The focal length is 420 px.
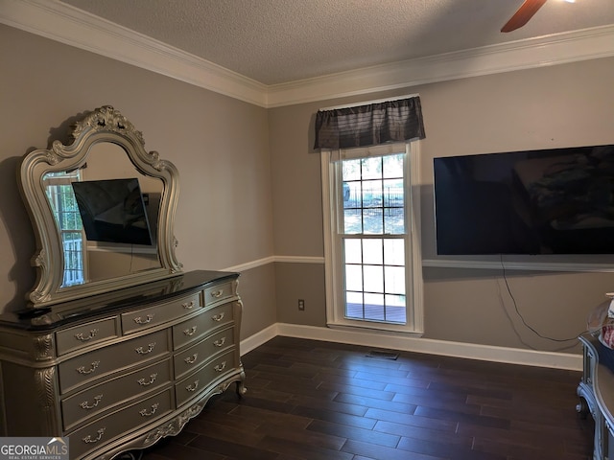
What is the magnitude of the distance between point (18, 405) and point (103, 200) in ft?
4.11

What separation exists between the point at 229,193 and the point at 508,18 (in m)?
2.67

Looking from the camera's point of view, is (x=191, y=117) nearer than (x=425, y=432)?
No

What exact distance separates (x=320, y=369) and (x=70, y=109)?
2.78 meters

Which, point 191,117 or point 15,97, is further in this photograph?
point 191,117

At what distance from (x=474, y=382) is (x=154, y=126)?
10.5ft

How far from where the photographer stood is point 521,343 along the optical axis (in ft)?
12.0

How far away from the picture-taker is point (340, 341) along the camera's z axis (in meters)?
4.42

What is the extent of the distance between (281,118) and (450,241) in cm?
221

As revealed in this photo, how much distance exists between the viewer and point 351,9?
108 inches

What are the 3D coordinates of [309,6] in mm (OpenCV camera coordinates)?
(15, -1427, 2678)

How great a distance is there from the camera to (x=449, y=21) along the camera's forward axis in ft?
9.80

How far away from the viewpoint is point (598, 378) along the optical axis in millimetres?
2041

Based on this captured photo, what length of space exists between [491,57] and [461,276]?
6.30ft

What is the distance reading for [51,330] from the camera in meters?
1.99

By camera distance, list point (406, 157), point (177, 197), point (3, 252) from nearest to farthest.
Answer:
point (3, 252) → point (177, 197) → point (406, 157)

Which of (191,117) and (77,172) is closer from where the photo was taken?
(77,172)

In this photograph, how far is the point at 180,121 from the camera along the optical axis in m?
3.47

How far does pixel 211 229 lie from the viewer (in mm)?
3789

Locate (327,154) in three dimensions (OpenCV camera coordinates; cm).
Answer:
(21, -78, 433)

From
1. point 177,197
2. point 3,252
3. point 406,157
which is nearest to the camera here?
point 3,252

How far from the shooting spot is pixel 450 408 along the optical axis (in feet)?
9.71

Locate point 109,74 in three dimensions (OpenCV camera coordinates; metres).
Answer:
(-1.36, -1.07, 2.90)
